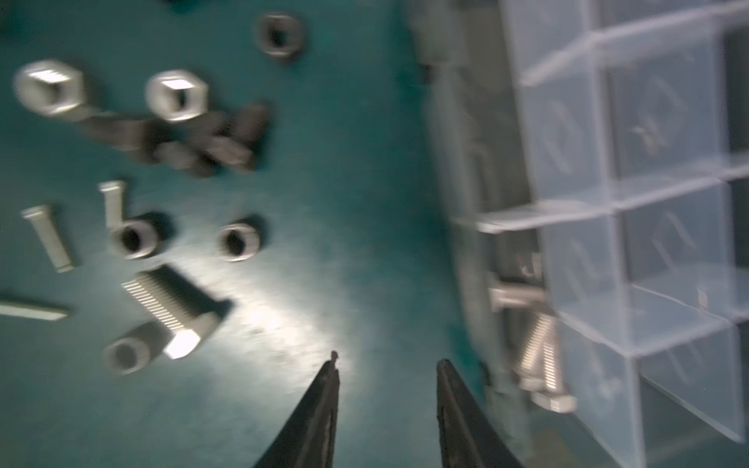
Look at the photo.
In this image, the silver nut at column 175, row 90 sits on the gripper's left.
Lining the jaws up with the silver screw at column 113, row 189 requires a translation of 152 millimeters to the left and 39 millimeters up.
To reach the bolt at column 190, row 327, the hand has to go left.
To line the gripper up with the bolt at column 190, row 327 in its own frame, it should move 106 millimeters to the left and 24 millimeters down.
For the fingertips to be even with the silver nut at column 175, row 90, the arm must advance 99 millimeters.
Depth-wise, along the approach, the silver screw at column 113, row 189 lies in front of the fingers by 81 millimeters.
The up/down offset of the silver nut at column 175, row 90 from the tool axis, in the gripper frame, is 86 millimeters up.
